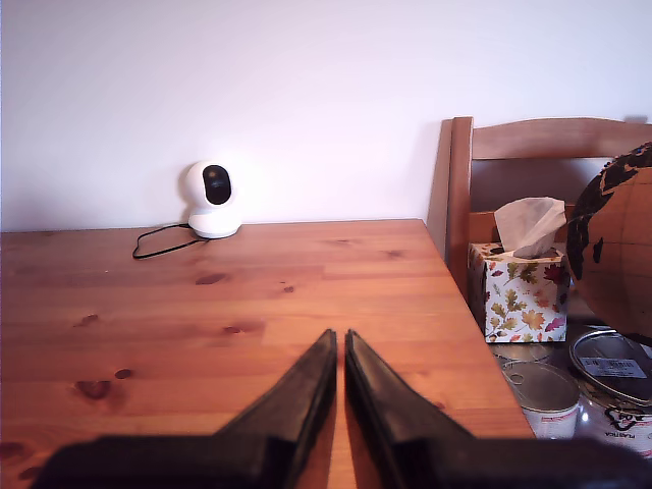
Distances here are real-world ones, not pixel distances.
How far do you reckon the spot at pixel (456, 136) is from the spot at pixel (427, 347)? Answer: 425 millimetres
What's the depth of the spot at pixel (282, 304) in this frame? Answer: 569 millimetres
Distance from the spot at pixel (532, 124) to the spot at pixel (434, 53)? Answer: 199 millimetres
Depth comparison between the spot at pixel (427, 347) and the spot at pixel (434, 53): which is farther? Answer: the spot at pixel (434, 53)
